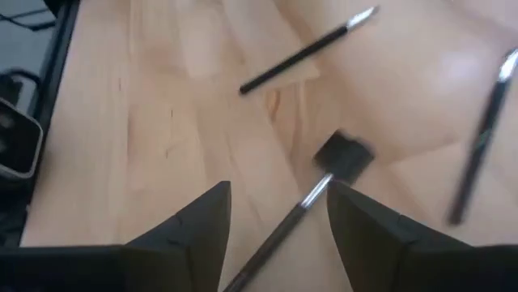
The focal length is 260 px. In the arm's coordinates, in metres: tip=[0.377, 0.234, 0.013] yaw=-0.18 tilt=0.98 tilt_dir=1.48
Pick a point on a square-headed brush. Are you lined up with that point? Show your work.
Square-headed brush: pixel (344, 154)
Going straight down, the gripper lands at: (284, 214)
Error right in the picture ~ 0.033 m
Error up in the picture ~ 0.029 m
Picture right, in the arm's axes = (cos(yaw), sin(yaw)) = (cos(-0.18), sin(-0.18)) = (0.984, -0.179)
Picture up, in the arm's axes = (-sin(yaw), cos(yaw)) = (0.179, 0.984)
Move = error right * picture right + error up * picture up = 0.033 * (0.984, -0.179) + 0.029 * (0.179, 0.984) = (0.038, 0.023) m
Target = tip + move = (0.377, 0.234) + (0.038, 0.023) = (0.415, 0.257) m
Distance to move = sqrt(0.038**2 + 0.023**2) = 0.044 m
Lined up (within 0.02 m)? 0.044 >= 0.02, so no
